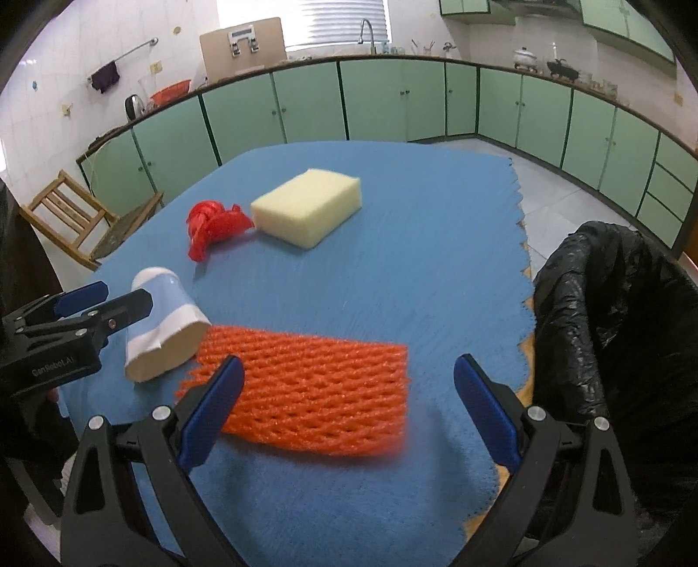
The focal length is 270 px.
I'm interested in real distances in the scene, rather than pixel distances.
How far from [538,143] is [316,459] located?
2.301 metres

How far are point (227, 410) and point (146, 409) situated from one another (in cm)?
11.6

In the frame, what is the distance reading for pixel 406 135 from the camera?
5.703 feet

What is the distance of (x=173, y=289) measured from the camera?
0.528 feet

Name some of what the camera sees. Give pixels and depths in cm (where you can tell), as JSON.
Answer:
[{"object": "orange foam net", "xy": [313, 393]}, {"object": "blue tablecloth", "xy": [392, 271], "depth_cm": 20.4}, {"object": "black-lined bin", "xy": [610, 314]}]

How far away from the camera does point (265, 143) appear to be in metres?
1.395

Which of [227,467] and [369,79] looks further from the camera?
[369,79]

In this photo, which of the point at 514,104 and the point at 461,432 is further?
the point at 514,104

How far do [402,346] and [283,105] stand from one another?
5.388 feet

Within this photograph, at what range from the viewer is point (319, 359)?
134 mm

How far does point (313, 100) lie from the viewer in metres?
1.329

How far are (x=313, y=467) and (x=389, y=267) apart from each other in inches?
5.94

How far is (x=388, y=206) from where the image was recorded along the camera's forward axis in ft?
0.886

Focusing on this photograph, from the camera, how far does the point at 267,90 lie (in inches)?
46.34

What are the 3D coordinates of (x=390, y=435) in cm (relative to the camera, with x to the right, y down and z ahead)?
(1.7, 6.5, 10.3)

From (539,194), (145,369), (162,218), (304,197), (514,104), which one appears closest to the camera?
(145,369)

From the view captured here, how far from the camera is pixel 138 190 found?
3.714ft

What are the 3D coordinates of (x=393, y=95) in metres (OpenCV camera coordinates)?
(0.291, -1.307, 1.480)
